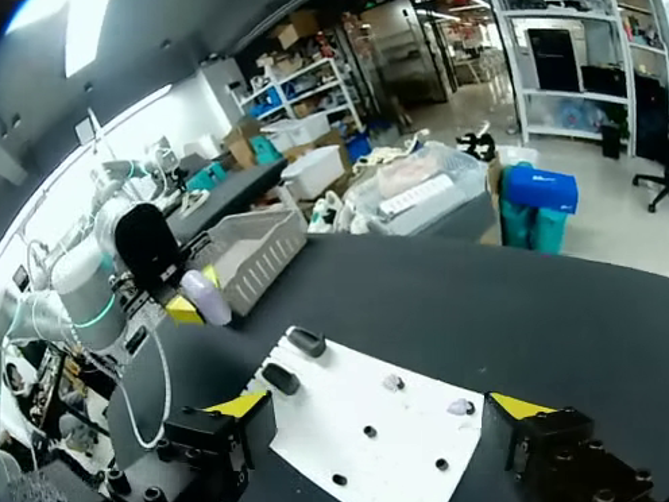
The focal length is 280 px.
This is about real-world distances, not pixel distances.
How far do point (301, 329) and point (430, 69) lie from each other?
561.0cm

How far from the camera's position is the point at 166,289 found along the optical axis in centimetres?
26.5

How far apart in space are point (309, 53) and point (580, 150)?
3252mm

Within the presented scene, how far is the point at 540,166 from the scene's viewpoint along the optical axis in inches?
73.15

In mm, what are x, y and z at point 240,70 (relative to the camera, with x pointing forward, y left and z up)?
(4426, 1888, 3443)

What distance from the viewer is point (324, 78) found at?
3.309 meters

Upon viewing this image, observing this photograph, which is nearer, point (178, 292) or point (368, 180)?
point (178, 292)

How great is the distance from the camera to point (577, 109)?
1.748 metres

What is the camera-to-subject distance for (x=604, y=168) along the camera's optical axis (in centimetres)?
149.8

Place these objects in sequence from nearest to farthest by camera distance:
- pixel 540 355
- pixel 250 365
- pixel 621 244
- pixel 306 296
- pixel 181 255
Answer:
pixel 540 355 → pixel 181 255 → pixel 250 365 → pixel 306 296 → pixel 621 244

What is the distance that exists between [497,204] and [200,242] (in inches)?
43.64

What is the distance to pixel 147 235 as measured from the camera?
0.274 meters

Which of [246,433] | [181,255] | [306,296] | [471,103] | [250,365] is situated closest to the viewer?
[246,433]

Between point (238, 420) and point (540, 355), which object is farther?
point (540, 355)

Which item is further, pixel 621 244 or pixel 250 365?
pixel 621 244

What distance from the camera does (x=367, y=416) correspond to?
256 millimetres

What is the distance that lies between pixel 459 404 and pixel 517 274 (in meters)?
0.209

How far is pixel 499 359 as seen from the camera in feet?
0.805

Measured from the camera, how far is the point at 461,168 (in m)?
0.757

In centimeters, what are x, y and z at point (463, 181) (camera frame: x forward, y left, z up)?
(65.4, -31.7, 18.5)

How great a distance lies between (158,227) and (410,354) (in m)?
0.329

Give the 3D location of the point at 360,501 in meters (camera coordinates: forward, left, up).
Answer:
(0.186, -0.014, -0.227)

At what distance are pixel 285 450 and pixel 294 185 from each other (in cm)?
171.6
